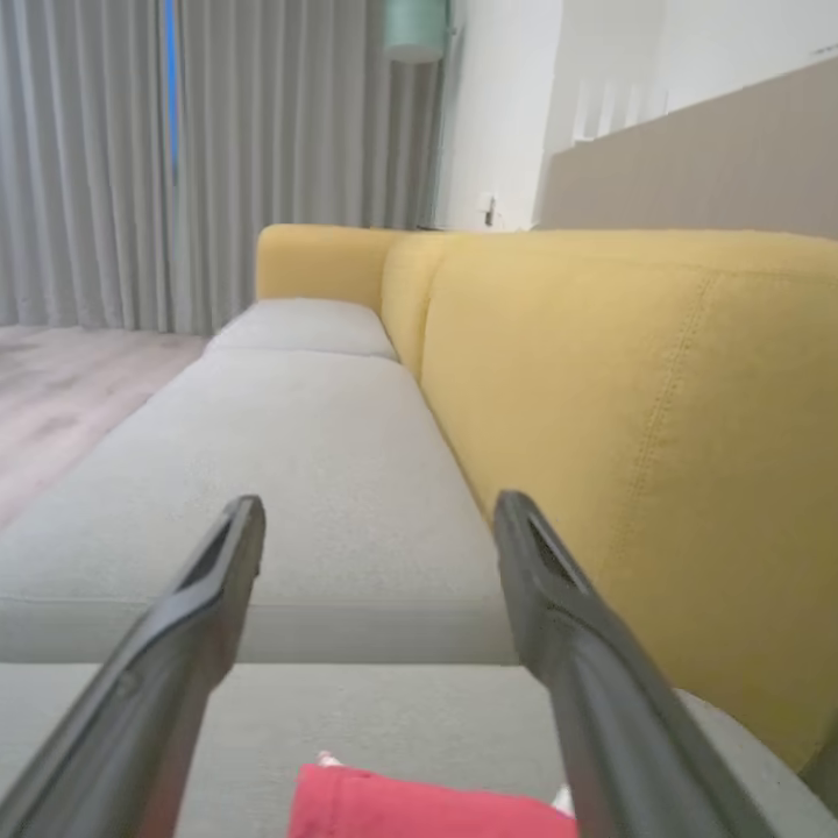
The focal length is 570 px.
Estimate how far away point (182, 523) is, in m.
0.593
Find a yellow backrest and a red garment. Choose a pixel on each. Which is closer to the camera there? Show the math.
Yellow backrest: at (703, 382), depth ≈ 42.5 cm
Red garment: at (352, 804), depth ≈ 21.5 cm
Depths: 21.5 < 42.5
Closer: red garment
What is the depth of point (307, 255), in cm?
255.4
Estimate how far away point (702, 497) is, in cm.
44.7
